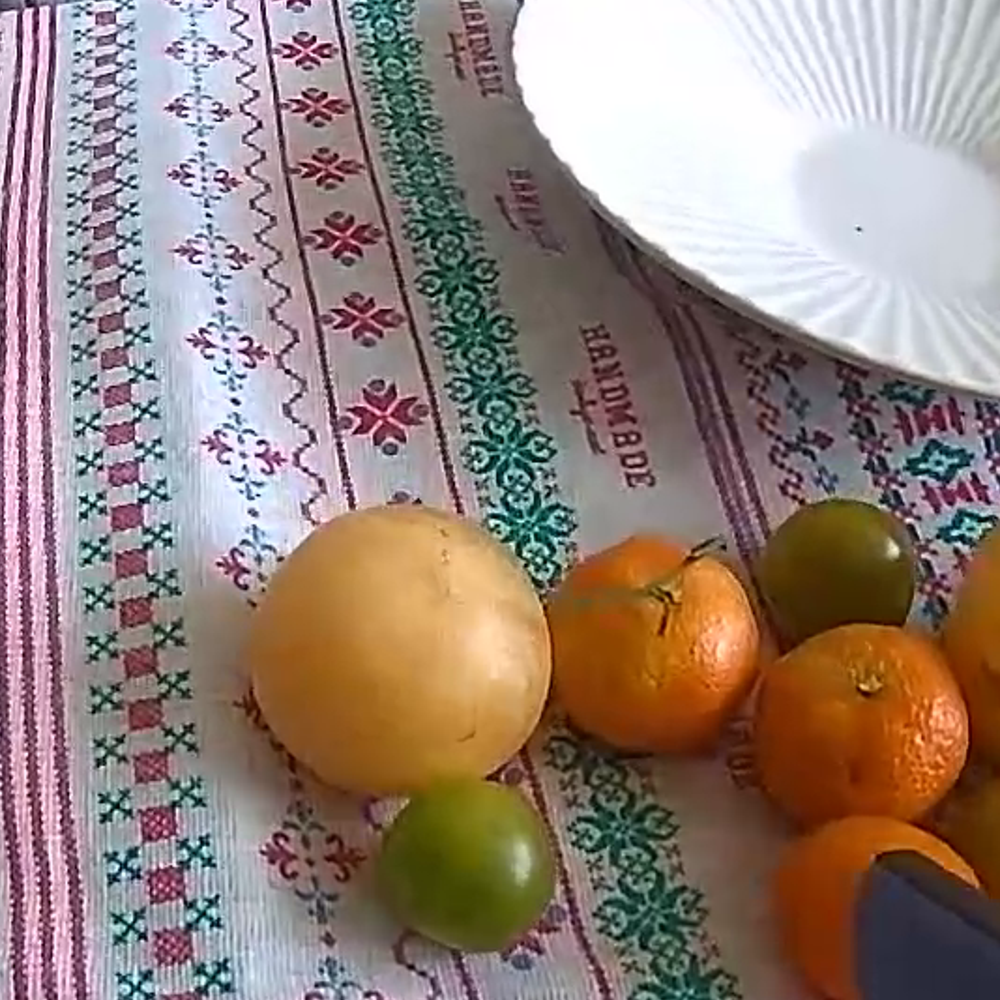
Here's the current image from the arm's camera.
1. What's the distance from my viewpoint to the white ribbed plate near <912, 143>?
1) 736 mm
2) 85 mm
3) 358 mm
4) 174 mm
3
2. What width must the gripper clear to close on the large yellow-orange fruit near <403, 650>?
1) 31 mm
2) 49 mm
2
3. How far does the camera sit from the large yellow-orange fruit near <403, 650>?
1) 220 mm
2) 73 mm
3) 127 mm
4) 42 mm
1
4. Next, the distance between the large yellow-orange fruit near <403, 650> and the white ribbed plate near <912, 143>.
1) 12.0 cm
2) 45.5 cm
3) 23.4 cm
3
